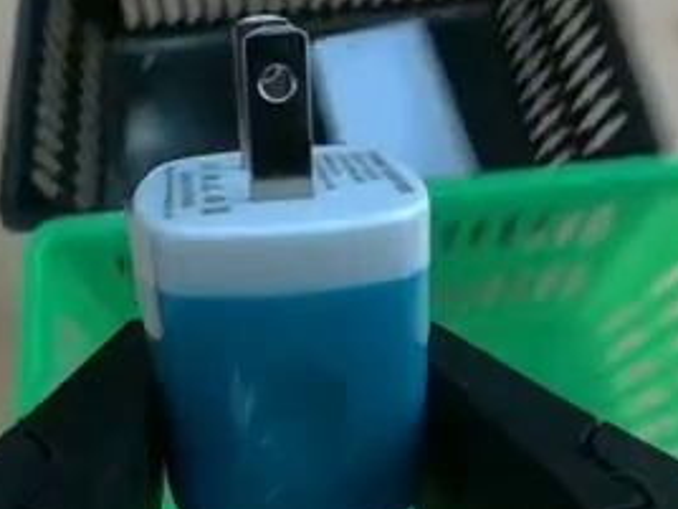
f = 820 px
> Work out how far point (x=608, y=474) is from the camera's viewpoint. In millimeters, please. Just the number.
69
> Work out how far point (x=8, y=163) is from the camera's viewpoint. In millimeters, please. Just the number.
191
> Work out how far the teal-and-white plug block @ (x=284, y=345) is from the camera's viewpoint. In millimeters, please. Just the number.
79
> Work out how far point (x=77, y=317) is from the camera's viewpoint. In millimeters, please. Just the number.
189
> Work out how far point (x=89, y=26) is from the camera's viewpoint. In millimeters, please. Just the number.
254
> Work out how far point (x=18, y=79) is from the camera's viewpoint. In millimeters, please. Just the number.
203
